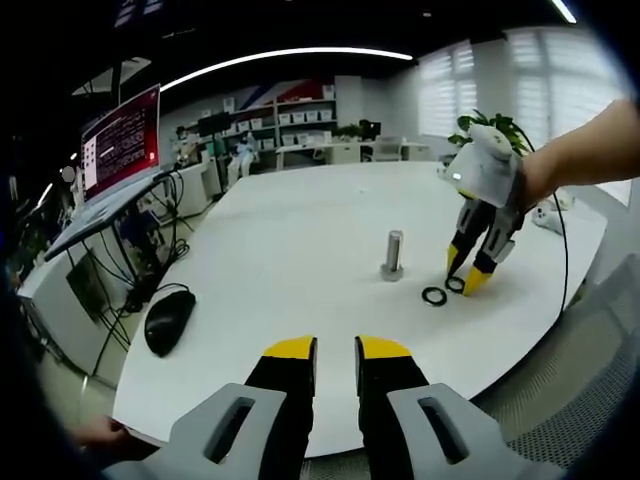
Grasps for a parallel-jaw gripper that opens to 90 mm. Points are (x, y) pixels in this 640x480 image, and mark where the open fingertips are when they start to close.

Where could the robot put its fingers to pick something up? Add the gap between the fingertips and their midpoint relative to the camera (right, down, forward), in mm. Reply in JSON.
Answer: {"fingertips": [[371, 254], [416, 251]], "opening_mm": 64, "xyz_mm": [86, 13, 281]}

